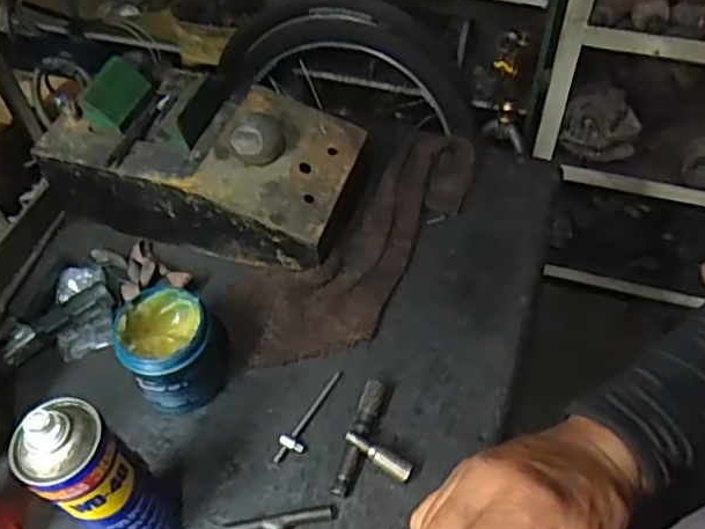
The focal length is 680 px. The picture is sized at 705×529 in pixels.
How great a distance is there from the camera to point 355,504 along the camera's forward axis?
0.640 m

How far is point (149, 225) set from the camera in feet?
2.663

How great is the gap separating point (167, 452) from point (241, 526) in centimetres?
11.2

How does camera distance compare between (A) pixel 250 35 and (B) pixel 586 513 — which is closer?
(B) pixel 586 513

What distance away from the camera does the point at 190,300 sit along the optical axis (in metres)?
0.679

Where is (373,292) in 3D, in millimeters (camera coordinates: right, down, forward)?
(23, 31, 757)

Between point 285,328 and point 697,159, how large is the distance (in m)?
0.964

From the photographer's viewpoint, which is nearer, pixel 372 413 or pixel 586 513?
pixel 586 513

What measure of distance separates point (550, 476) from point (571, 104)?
3.644ft

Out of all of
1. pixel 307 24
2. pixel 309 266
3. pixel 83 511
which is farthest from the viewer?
pixel 307 24

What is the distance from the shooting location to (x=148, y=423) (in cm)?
69.2

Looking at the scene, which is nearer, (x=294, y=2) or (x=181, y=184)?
(x=181, y=184)

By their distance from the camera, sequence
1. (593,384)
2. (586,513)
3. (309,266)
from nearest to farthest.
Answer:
(586,513), (309,266), (593,384)

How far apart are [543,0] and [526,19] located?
58 millimetres

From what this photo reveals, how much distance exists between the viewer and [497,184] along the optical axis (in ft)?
2.829

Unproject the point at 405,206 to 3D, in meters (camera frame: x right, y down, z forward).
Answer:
(0.064, -0.070, 0.824)

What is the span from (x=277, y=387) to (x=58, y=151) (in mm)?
360

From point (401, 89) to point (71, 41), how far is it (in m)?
0.944

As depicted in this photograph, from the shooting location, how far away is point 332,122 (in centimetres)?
81.0

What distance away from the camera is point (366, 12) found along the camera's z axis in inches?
59.61

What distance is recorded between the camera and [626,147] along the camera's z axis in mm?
1365

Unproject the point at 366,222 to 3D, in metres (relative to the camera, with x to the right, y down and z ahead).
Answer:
(0.016, -0.050, 0.813)

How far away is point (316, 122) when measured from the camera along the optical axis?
80.6 centimetres
